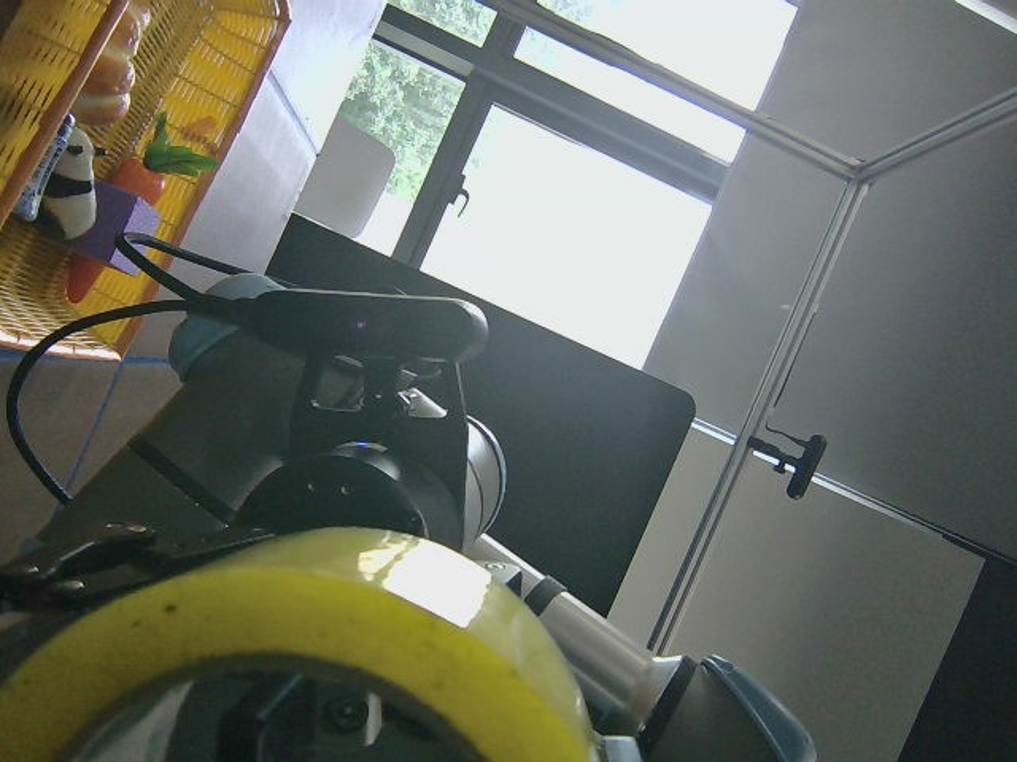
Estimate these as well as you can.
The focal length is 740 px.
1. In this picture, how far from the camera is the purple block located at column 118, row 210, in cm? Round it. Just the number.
61
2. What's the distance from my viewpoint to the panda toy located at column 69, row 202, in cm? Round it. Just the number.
55
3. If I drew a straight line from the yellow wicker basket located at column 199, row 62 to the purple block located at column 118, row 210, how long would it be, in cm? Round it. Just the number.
21
